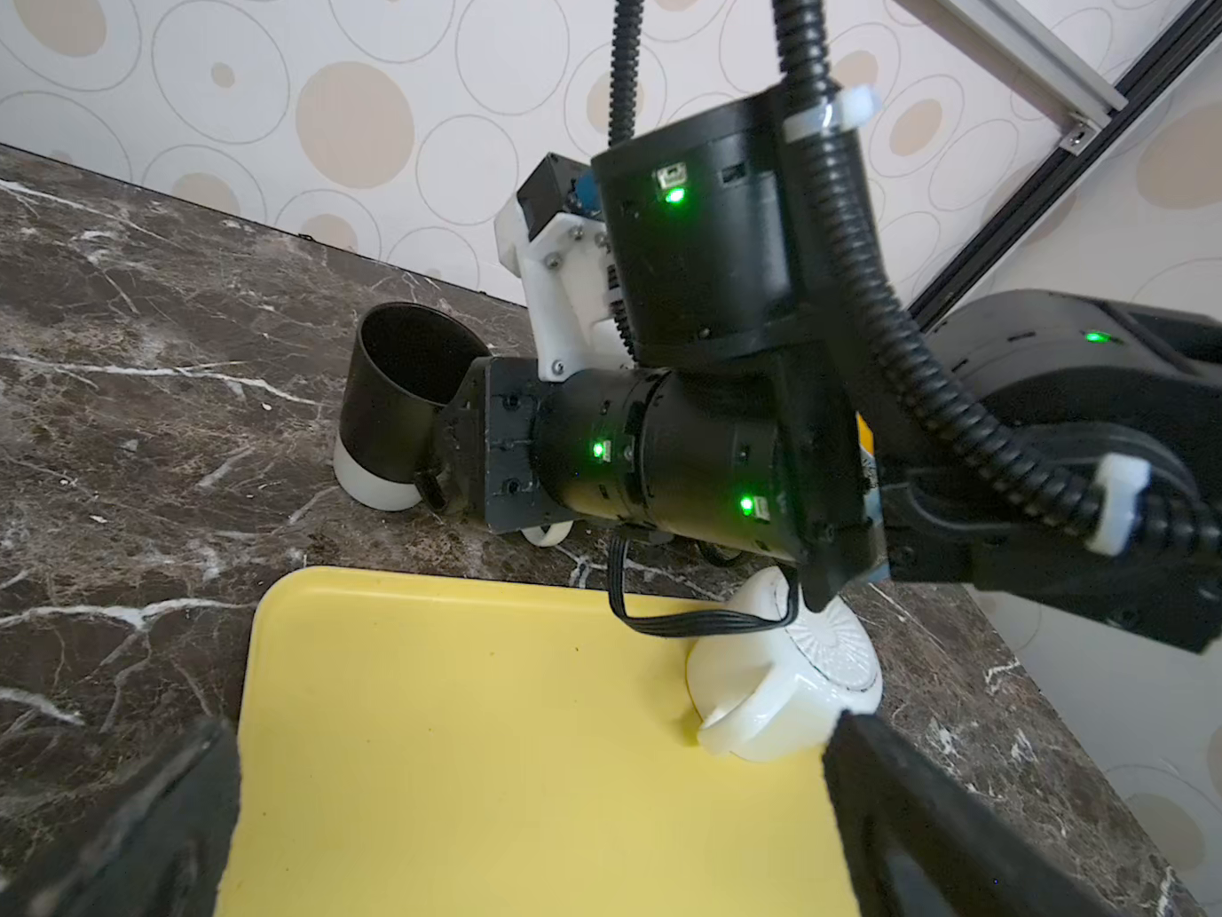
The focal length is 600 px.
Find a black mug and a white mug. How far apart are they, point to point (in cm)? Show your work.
Black mug: pixel (413, 347), depth ≈ 39.3 cm
White mug: pixel (775, 684), depth ≈ 32.3 cm
Difference in the image plane ≈ 27.6 cm
Depth difference = 39.3 − 32.3 = 7.0 cm
Total distance = √(difference in the image plane² + depth difference²) = √(27.6² + 7.0²) = 28.5 cm
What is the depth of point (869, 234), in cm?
13.8
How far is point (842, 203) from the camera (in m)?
0.137
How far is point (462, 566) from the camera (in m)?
0.390
